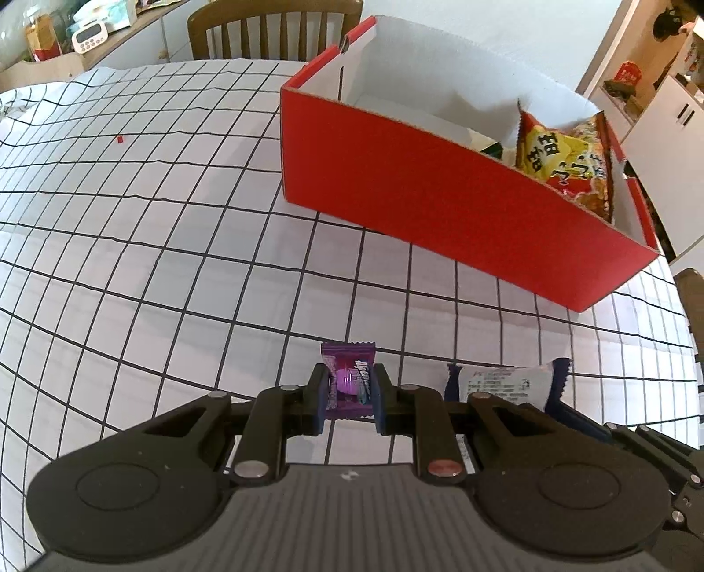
(1) does the camera sit more than 30 cm from the point at (236, 377)
(Y/N)
Solution: N
(2) How far away does the point at (371, 221) sit from the point where this was shot, in cm?
Solution: 24.2 cm
(3) distance from camera to the point at (289, 187), in cm?
Solution: 23.7 cm
(4) Please report the distance between the lens and the point at (390, 106). Give it in cm.
Solution: 33.5 cm
